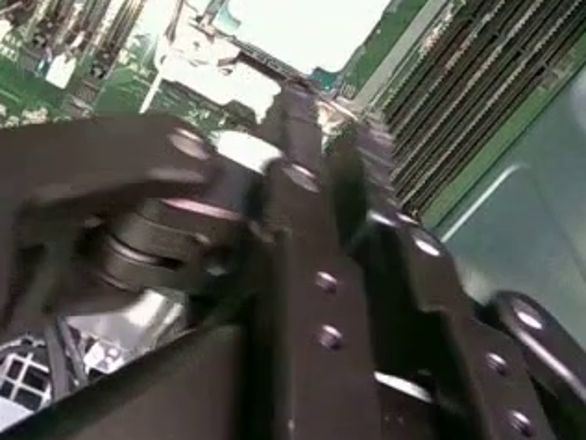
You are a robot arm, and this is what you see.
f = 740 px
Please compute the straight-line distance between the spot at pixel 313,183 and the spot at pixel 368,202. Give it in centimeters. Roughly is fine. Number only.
2

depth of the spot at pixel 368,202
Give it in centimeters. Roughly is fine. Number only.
13

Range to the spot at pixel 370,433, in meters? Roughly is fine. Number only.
0.07

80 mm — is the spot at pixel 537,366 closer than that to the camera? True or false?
false

